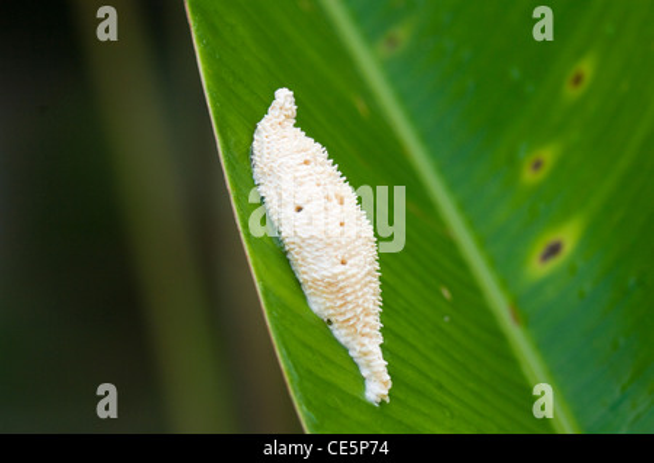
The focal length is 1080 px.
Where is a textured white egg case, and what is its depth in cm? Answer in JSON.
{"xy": [321, 237], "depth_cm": 12.9}
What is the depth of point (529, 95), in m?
0.157
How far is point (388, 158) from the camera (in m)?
0.152
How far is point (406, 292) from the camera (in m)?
0.139
